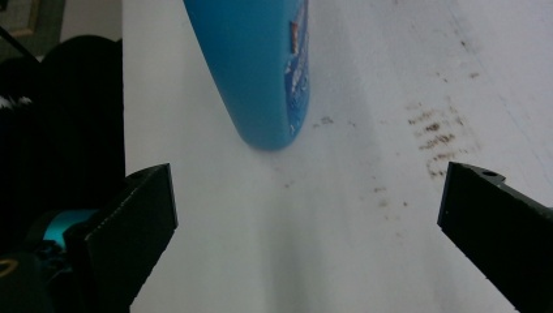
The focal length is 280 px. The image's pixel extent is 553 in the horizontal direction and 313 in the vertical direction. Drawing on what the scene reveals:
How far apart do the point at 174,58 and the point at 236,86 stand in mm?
130

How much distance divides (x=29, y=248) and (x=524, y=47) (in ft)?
1.075

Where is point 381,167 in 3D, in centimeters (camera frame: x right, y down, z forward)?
(7.8, 0.8, 20.7)

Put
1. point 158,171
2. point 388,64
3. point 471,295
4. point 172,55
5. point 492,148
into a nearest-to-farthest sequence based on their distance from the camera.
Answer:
point 158,171
point 471,295
point 492,148
point 388,64
point 172,55

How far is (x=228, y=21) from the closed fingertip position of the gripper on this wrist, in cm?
7.4

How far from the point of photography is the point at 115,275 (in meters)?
0.066

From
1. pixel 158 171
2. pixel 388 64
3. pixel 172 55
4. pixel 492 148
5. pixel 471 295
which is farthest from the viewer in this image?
pixel 172 55

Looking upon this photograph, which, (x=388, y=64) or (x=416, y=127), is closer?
(x=416, y=127)

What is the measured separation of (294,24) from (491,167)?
17.2 centimetres

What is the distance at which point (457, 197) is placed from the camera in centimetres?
9.2

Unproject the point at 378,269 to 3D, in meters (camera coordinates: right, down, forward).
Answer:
(0.068, 0.074, 0.185)

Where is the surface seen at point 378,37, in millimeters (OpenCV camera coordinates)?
(90, -104, 245)

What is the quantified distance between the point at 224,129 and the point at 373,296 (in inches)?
6.26

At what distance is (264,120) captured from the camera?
18.3cm

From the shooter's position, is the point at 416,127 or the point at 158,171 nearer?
the point at 158,171

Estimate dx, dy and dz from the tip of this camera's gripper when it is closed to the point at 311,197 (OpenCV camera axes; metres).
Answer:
(0.017, 0.021, 0.092)

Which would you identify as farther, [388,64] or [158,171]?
[388,64]

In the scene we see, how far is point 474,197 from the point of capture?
8.4 cm

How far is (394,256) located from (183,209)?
15.1 cm

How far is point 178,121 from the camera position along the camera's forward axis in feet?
0.766

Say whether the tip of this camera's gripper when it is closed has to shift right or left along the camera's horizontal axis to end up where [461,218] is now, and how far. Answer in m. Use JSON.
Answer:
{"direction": "right", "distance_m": 0.050}

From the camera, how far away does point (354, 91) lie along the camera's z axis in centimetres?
22.9

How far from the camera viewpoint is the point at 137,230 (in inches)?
2.99

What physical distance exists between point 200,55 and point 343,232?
0.632 feet

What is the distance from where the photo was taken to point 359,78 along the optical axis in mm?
232

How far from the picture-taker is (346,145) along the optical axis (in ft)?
0.704

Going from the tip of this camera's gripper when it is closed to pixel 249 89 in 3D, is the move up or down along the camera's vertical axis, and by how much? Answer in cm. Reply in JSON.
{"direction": "up", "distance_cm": 4.6}
